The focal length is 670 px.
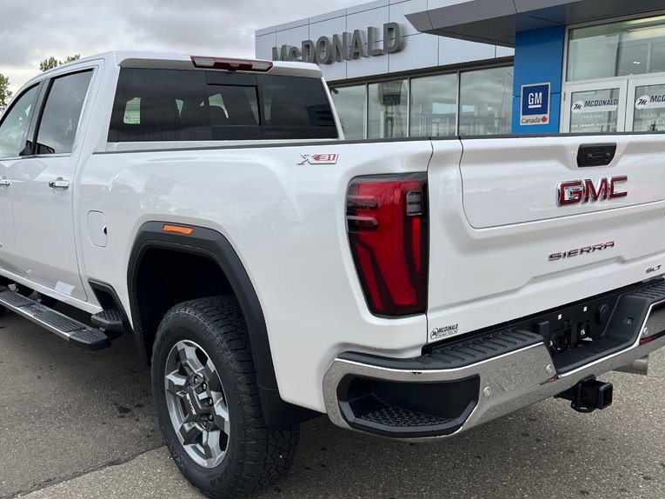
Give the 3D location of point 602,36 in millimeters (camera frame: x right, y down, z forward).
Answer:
(4291, -3375, 10922)

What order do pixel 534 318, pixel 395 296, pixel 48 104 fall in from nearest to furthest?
pixel 395 296, pixel 534 318, pixel 48 104

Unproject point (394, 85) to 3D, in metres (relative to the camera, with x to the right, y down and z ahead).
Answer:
(1.61, -4.30, 17.82)

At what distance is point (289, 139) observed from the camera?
460cm

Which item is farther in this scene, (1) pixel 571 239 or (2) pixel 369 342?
(1) pixel 571 239

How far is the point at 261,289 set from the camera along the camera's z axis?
2497 mm

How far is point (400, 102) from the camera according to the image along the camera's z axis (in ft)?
58.2

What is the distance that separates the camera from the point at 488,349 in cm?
231

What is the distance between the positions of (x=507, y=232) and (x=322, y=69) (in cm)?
1713

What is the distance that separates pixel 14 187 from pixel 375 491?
3.19 meters

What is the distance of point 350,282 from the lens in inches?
86.6

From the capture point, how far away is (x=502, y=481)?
3.13 metres

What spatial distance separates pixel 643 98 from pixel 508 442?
8.61 metres

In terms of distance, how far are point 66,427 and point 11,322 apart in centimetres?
269

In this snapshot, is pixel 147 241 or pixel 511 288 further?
pixel 147 241

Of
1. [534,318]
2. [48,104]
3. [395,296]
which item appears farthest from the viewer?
[48,104]

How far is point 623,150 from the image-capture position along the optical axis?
9.58 ft

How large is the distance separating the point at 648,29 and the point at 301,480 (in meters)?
9.79

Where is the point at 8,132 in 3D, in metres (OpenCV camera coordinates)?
(-2.50, -0.90, 5.10)

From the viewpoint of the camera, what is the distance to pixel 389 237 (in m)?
2.14

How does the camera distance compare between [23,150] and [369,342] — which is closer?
[369,342]

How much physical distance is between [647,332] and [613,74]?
893cm

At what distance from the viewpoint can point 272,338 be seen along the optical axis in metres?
2.49
